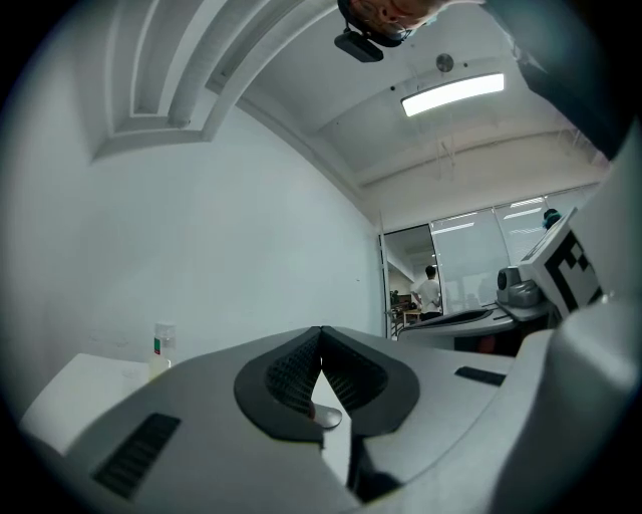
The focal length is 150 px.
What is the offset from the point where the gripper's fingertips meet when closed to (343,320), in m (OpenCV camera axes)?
(0.210, 0.566, 1.258)

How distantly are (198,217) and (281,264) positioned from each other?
54.4 centimetres

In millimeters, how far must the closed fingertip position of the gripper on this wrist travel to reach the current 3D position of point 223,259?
747

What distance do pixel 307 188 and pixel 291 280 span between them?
870 mm

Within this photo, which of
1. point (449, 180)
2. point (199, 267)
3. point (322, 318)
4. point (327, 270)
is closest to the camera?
point (199, 267)

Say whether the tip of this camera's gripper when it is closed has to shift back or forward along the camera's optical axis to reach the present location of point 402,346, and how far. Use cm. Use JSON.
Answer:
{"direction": "back", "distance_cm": 4.3}

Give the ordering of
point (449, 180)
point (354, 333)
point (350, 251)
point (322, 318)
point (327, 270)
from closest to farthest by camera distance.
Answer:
point (354, 333)
point (322, 318)
point (327, 270)
point (350, 251)
point (449, 180)

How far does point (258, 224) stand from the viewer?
87.0 cm

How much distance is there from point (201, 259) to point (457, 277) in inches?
109.53

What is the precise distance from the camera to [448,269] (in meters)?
1.831

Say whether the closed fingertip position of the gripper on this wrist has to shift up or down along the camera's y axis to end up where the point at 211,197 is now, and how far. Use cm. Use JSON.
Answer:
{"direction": "up", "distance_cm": 36.0}

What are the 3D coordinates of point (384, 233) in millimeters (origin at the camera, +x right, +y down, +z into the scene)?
(1138, -399, 2556)

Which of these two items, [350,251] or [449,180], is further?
[449,180]

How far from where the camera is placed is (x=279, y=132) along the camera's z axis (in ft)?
4.546

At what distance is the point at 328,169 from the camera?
2163 millimetres

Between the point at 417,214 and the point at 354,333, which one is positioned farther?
the point at 417,214

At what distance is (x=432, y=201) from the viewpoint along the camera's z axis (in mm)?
2135

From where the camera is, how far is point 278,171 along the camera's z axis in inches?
42.55

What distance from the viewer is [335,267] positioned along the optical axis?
1.433m

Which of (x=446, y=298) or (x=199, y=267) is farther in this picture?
(x=446, y=298)

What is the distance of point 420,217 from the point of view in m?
2.250

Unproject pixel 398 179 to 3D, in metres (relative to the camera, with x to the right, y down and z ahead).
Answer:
(1.531, -1.507, 2.594)

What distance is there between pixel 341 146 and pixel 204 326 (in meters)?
2.820

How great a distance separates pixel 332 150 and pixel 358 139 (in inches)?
18.27

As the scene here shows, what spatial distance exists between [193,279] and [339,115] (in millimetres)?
2312

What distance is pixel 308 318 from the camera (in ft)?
3.405

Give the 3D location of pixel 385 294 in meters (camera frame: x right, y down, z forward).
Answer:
(1.061, 0.635, 2.318)
